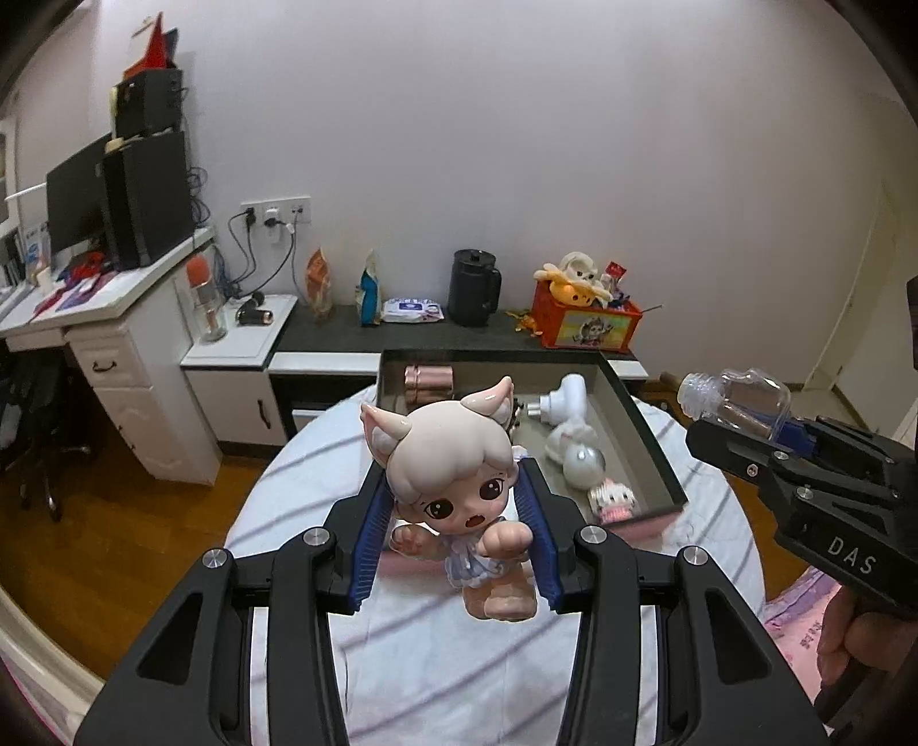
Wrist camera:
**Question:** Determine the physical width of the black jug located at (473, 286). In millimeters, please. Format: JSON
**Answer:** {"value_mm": 160}

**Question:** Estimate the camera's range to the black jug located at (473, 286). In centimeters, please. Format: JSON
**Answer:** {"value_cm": 104.6}

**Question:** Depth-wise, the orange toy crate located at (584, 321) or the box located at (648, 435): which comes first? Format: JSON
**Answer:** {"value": "box"}

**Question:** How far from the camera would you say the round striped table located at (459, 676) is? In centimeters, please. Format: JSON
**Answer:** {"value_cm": 19.1}

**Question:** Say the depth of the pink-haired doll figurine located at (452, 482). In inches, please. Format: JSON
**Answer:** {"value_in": 3.7}

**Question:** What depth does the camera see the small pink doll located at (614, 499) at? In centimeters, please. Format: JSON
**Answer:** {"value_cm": 29.3}

